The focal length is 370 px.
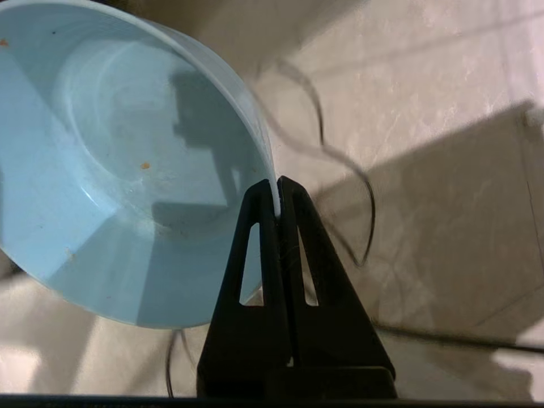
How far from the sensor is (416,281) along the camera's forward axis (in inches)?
30.36

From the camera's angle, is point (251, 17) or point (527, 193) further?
point (527, 193)

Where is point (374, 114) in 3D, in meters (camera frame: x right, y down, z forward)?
(0.201, -0.178, 0.741)

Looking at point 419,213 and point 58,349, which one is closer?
point 58,349

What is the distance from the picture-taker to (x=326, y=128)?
0.695 metres

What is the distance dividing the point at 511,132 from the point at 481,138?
0.102 m

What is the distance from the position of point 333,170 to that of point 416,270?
0.917ft

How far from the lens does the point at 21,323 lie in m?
0.486

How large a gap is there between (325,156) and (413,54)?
1.028ft

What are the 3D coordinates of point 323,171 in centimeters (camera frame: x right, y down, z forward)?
(9.4, -6.0, 69.0)

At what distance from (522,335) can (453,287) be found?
0.248 m

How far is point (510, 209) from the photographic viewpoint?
88.7 centimetres

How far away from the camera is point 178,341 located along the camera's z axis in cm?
57.7

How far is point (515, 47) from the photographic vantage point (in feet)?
2.966

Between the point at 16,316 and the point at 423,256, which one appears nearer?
the point at 16,316

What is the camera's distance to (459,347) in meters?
0.820

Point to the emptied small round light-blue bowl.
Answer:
[97, 170]

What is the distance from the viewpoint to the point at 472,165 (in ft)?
2.760
